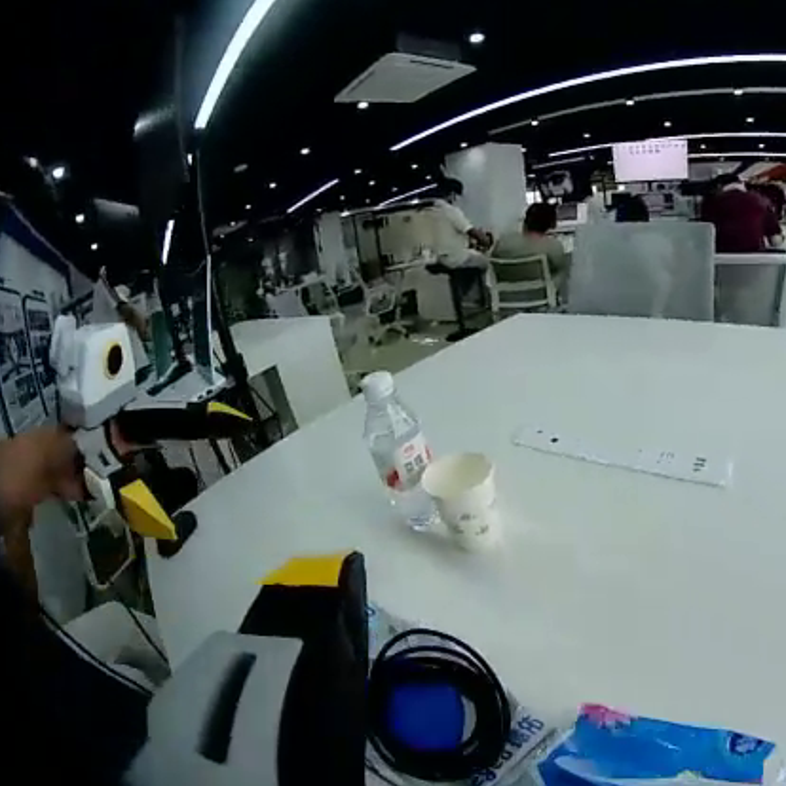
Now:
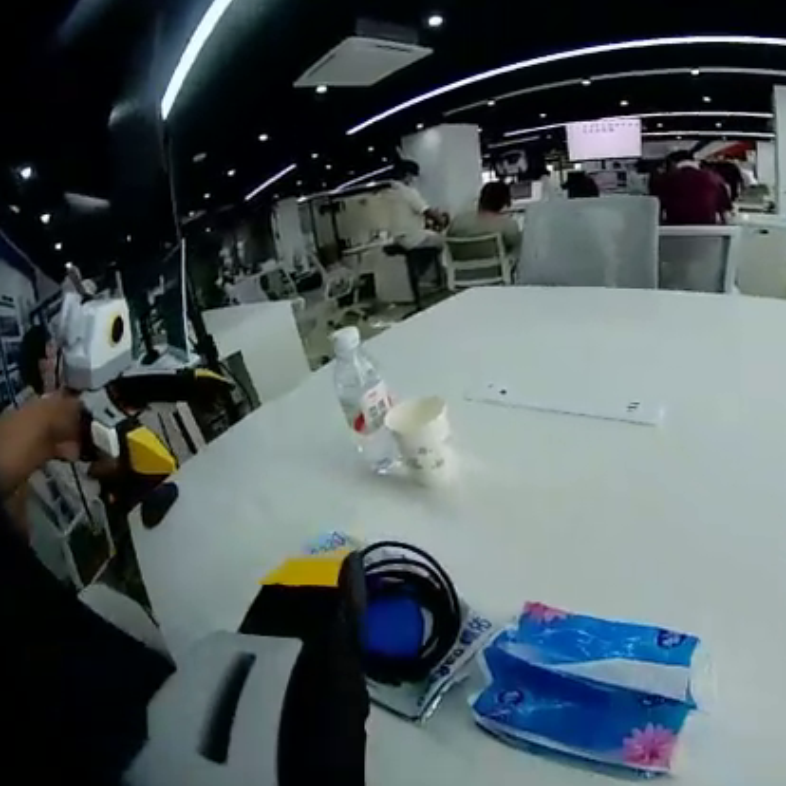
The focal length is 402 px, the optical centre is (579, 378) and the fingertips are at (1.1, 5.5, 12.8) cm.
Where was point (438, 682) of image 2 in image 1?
out of view
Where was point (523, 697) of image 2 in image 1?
out of view
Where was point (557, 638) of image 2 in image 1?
[619, 748]
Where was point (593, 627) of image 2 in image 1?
[658, 731]
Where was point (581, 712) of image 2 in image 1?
out of view
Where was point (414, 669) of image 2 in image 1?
[455, 766]
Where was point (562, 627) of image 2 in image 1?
[625, 733]
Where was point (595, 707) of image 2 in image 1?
out of view
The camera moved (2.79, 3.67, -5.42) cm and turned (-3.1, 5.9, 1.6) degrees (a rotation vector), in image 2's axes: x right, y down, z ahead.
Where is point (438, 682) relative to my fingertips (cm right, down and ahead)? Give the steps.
Same point in image 1: out of view, so can't triangulate
Estimated depth ≈ 20.9 cm
Right of the camera ≈ -10.0 cm
Down from the camera ≈ 21.5 cm
From the fingertips = (right, down, depth) - fingertips = (-10.0, 21.5, 20.9) - (1.1, 5.5, 12.8) = (-11.1, 16.0, 8.1) cm
Would the fingertips close on that exact spot? no
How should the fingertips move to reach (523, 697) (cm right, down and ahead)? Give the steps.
Same point in image 1: out of view, so can't triangulate
Estimated depth ≈ 19.6 cm
Right of the camera ≈ -3.6 cm
Down from the camera ≈ 20.6 cm
From the fingertips = (right, down, depth) - fingertips = (-3.6, 20.6, 19.6) - (1.1, 5.5, 12.8) = (-4.7, 15.1, 6.8) cm
Would the fingertips close on that exact spot? no
